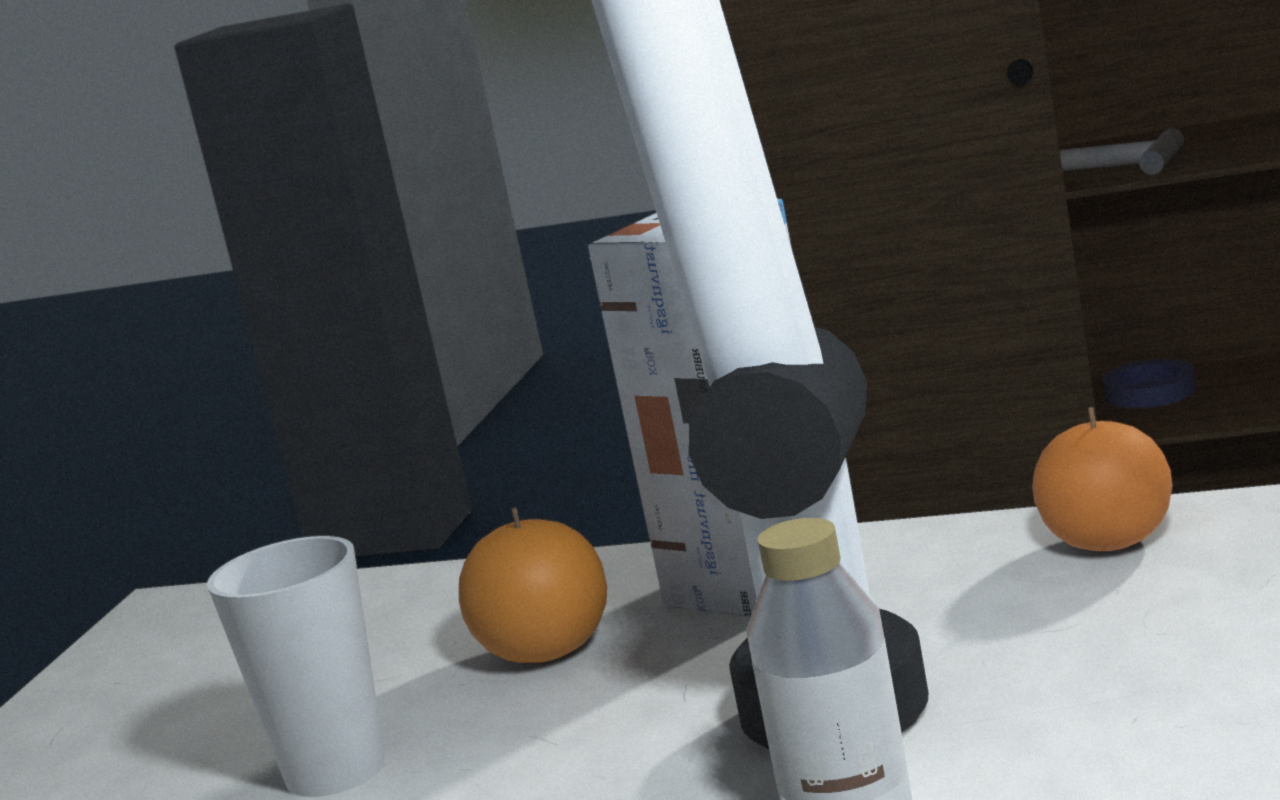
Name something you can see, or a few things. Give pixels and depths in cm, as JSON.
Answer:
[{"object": "bottle", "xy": [823, 672], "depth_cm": 76.4}]

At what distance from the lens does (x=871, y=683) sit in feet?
2.533

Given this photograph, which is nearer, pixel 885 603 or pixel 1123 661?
pixel 1123 661

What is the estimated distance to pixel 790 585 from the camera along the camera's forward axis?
76.7cm

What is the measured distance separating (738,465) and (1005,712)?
6.32 inches

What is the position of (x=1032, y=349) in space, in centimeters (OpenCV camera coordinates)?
(44.4, -5.7, 229.5)

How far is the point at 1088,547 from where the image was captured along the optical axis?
98.8 centimetres

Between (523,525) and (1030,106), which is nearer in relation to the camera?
(523,525)

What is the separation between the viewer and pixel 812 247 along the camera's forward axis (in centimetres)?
230.5

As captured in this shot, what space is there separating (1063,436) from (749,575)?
0.552ft

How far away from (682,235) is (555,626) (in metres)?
0.247

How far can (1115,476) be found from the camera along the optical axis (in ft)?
3.171

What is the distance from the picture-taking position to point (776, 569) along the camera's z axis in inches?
30.21

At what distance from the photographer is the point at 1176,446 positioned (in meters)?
2.581

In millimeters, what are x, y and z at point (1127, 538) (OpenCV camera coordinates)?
(235, 67, 978)

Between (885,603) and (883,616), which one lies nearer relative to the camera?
(883,616)

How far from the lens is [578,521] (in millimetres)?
3357

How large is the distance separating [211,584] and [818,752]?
292 mm
